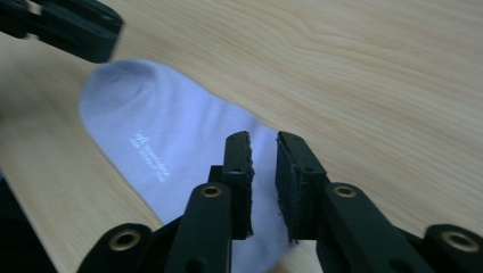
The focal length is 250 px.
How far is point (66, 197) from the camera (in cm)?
16.0
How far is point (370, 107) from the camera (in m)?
0.168
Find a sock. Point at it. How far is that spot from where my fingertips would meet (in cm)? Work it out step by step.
Where the fingertips would meet: pixel (260, 150), depth: about 11.2 cm
Sock: pixel (160, 123), depth: about 17.8 cm
Ahead = object depth - fingertip depth = 17.8 - 11.2 = 6.6 cm
Right of the fingertips: about -6.7 cm
Down from the fingertips: about -1.6 cm
Total distance = sqrt(ahead^2 + right^2 + down^2) = sqrt(6.6^2 + (-6.7)^2 + (-1.6)^2) = 9.5 cm
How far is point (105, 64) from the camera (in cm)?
20.1
